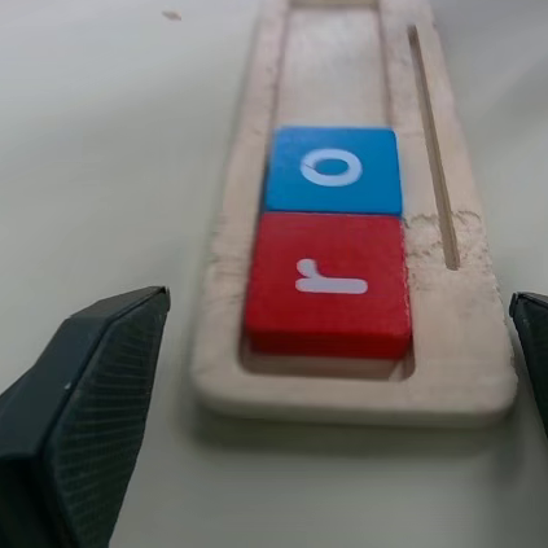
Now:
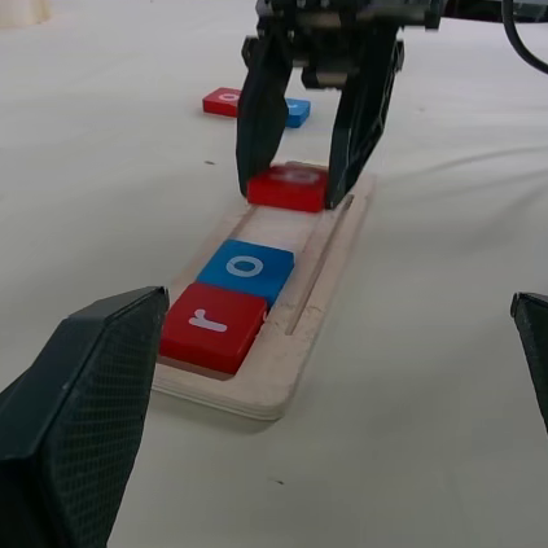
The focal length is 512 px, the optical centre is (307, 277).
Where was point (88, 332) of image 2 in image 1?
on the gripper
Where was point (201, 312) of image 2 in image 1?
moved
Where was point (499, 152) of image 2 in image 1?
out of view
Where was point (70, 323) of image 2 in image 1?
on the gripper
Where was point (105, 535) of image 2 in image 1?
on the gripper
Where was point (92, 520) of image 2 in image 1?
on the gripper
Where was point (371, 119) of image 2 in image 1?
out of view
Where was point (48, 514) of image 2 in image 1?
on the gripper
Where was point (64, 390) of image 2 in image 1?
on the gripper
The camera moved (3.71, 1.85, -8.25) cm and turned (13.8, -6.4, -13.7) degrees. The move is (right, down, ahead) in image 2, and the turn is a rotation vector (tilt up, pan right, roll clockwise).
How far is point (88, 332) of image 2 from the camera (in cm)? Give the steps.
Same point in image 1: it moves with the camera, so can't triangulate
Estimated depth ≈ 7.1 cm
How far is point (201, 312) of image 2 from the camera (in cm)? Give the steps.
Same point in image 1: it moved, so can't triangulate
Estimated depth ≈ 18.8 cm
